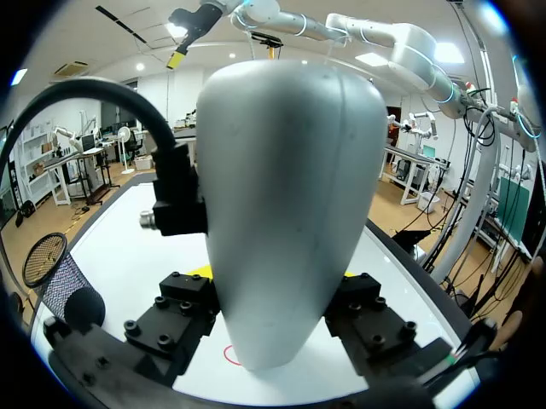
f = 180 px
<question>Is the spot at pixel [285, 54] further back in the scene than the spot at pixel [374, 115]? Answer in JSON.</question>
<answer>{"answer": true}</answer>
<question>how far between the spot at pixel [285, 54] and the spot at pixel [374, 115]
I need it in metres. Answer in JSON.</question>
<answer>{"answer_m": 4.48}</answer>
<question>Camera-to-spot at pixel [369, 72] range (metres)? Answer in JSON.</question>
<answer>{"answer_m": 3.25}</answer>
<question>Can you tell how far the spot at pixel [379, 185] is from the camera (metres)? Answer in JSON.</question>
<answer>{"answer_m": 2.99}</answer>
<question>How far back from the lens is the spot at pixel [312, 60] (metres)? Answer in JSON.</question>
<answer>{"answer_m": 3.15}</answer>
